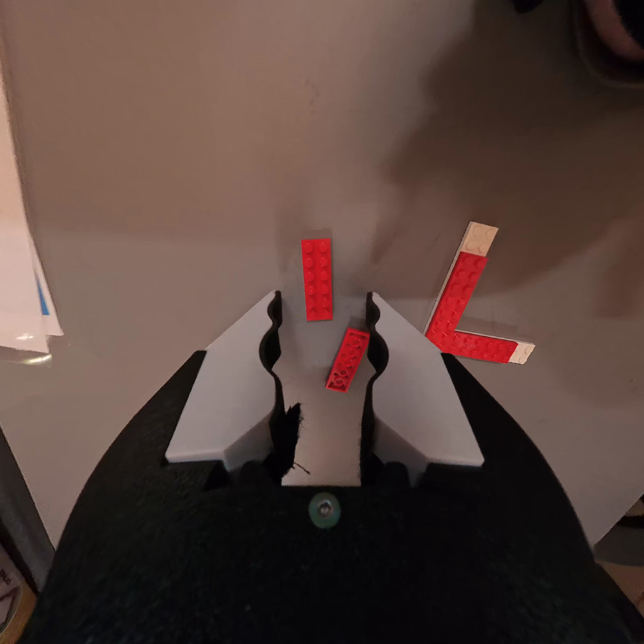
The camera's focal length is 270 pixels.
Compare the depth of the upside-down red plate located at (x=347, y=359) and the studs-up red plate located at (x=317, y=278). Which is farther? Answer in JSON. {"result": "upside-down red plate"}
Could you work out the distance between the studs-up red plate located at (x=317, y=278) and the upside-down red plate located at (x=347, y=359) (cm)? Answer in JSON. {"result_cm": 6}
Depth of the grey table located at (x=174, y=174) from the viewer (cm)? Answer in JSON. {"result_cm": 13}
